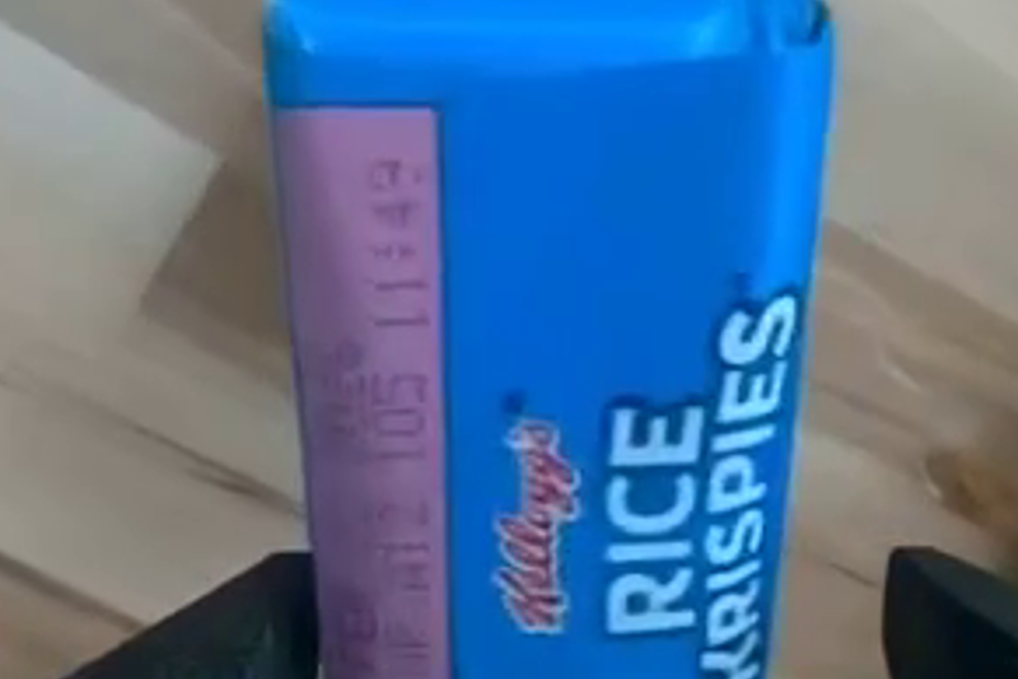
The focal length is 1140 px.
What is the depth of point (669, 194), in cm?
8.1
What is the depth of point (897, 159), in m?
0.21
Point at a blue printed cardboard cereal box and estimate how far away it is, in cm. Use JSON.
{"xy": [540, 400], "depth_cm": 8.3}
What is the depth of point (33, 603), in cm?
22.3
